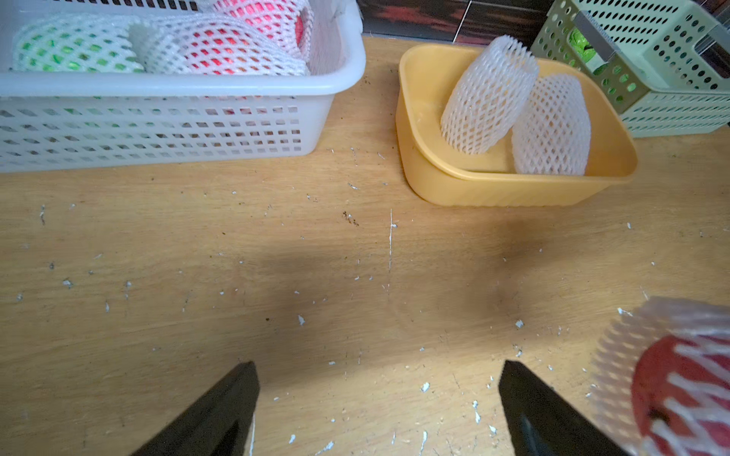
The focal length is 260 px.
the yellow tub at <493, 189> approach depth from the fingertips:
16 cm
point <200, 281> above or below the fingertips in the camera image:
above
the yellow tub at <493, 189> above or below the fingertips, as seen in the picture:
above
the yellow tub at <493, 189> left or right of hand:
right
